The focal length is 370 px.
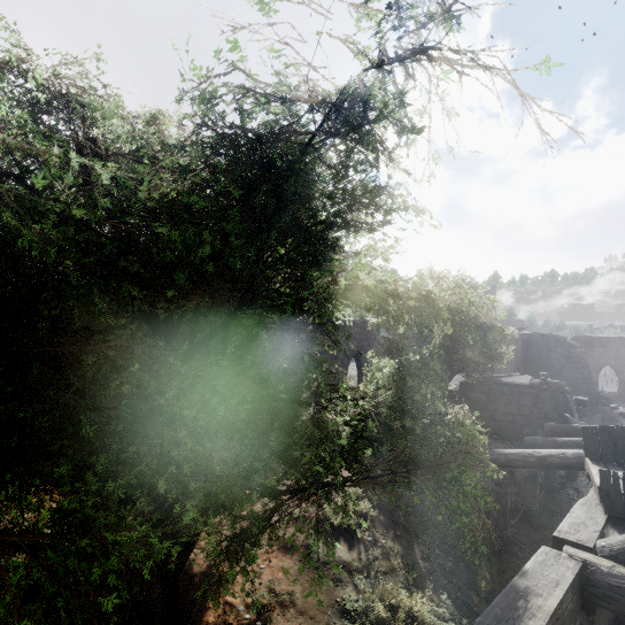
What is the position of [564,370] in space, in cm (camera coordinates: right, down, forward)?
(2206, 511, 3105)

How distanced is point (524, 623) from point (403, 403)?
210 cm

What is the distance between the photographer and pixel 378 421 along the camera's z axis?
3.78 metres

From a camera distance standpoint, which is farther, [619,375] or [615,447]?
[619,375]

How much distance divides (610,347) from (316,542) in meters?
45.4

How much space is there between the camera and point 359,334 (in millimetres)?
25683

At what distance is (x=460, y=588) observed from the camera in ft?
23.5

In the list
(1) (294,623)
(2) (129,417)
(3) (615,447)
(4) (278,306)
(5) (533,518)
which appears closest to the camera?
(2) (129,417)

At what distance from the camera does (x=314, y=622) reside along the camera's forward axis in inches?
234

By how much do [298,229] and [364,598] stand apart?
6956 mm

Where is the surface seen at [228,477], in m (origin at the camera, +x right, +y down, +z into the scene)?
(-0.77, 1.53, 3.42)

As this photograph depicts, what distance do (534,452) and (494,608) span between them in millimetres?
6486

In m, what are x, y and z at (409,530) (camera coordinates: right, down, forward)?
(2.30, 5.14, 8.49)

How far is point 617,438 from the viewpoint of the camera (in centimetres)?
643

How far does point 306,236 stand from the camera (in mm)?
2716

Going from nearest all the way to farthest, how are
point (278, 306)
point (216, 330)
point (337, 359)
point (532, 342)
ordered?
point (278, 306), point (216, 330), point (337, 359), point (532, 342)

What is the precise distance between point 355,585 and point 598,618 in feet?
12.3

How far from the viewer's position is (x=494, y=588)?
729cm

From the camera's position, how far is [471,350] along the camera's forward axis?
1541 cm

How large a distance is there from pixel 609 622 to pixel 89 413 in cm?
906

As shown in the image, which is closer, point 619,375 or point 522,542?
point 522,542

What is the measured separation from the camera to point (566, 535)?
4.13m
